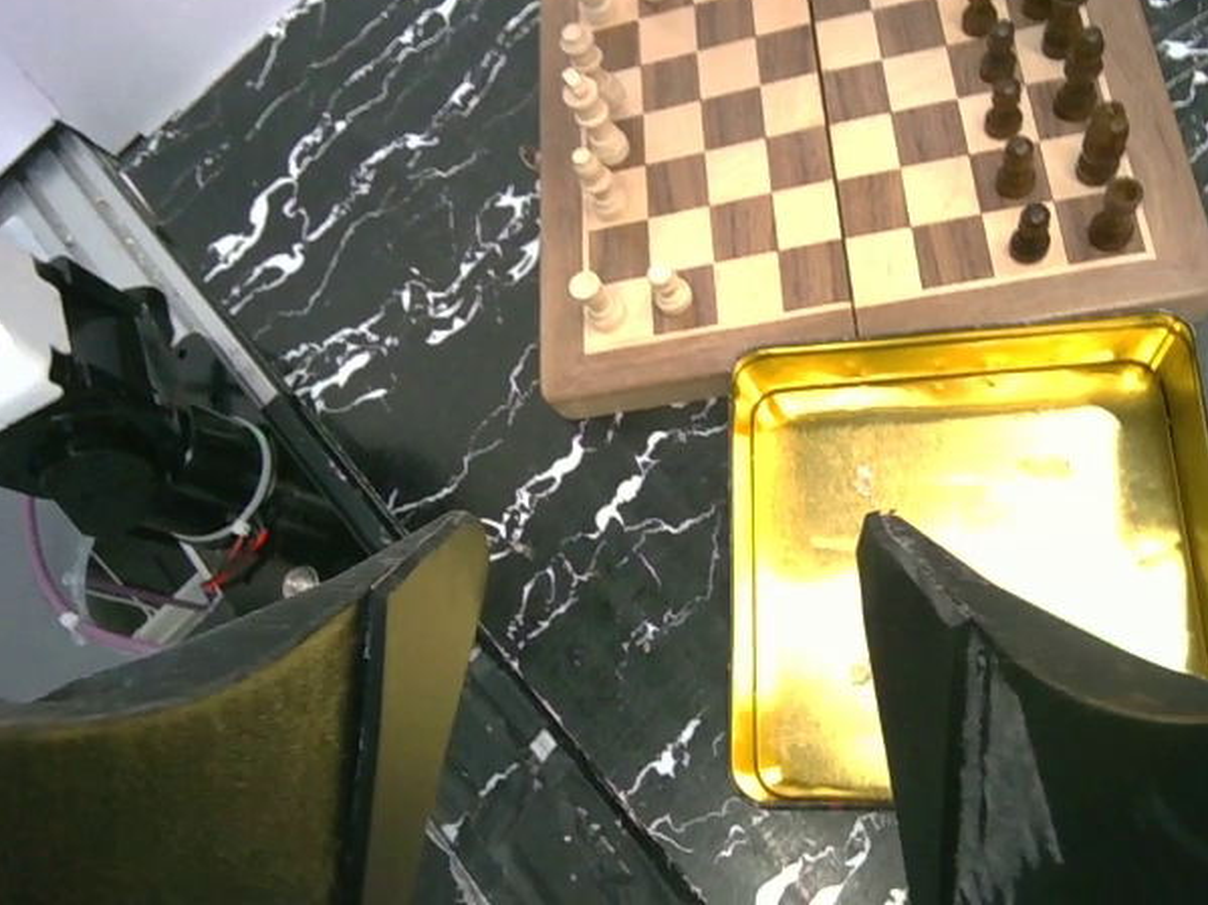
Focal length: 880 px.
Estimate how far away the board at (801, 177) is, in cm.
39.7
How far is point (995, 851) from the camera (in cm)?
8.0
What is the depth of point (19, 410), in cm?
30.3
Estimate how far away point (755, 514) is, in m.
0.374
